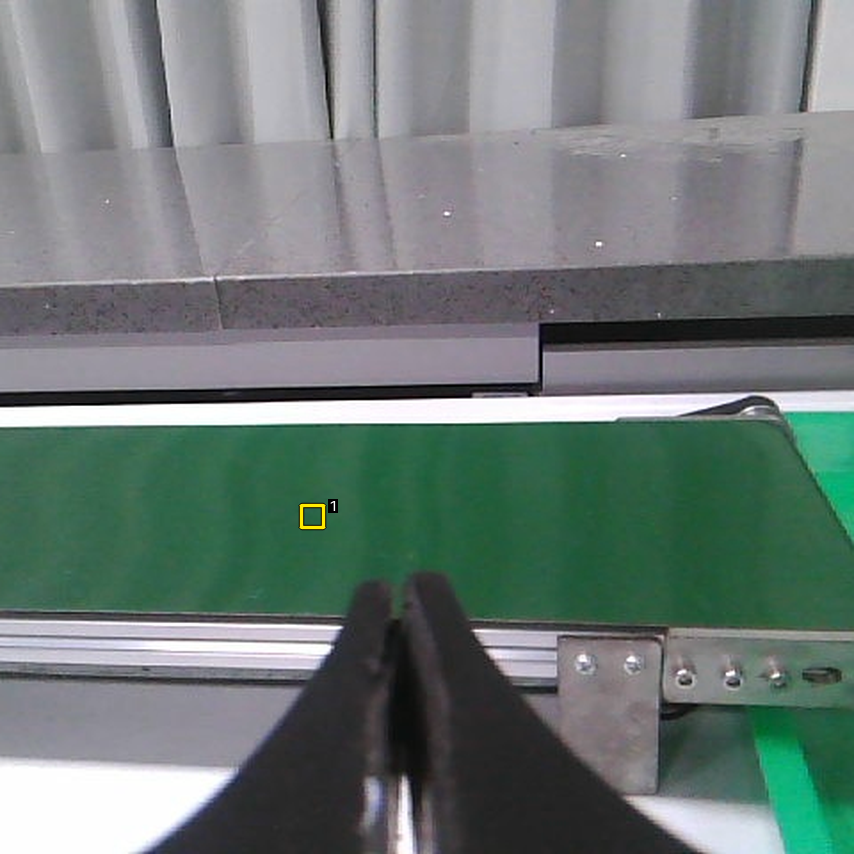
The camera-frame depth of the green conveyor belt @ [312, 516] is 14.4 inches.
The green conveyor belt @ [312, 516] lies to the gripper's left.
